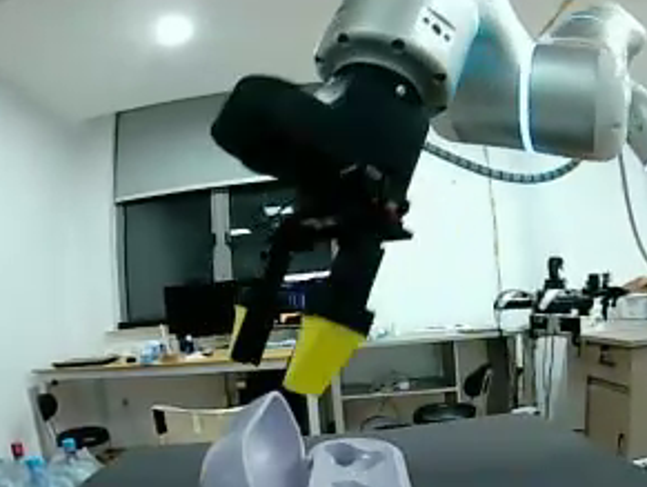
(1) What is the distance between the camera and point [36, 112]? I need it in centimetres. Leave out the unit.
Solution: 254.0
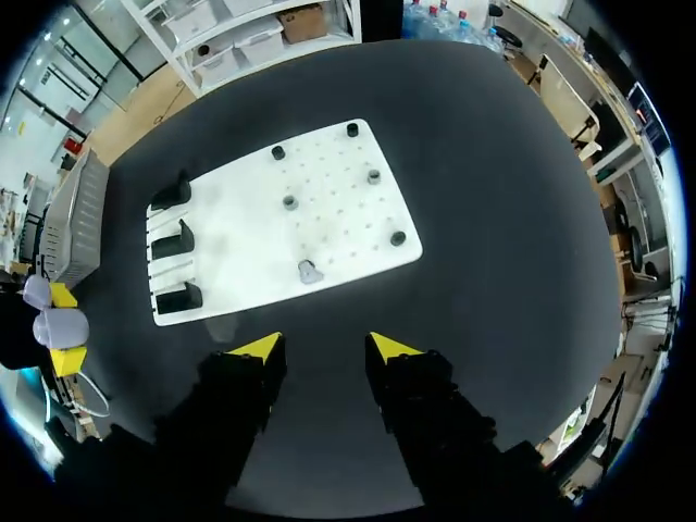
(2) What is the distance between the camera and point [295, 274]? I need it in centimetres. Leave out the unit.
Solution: 19.7
